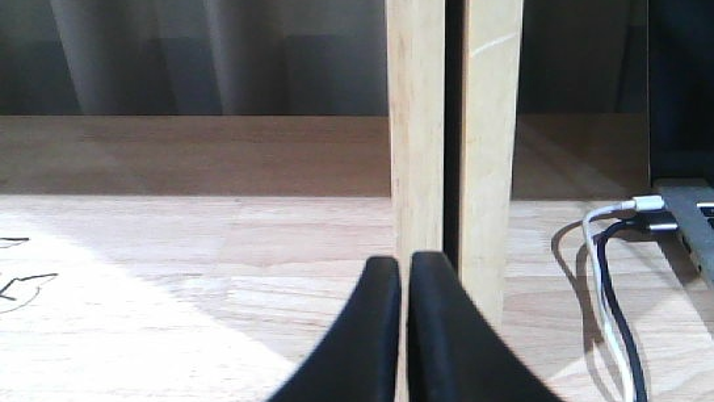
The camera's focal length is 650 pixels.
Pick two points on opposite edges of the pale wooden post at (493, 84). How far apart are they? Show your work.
True span ≈ 1.7 cm
Opposite edges: (464, 83), (516, 86)
Span in pixels = √((516 − 464)² + (86 − 83)²) = 52 px
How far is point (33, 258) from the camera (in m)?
0.38
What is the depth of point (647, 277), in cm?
36.2
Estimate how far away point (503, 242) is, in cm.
24.1
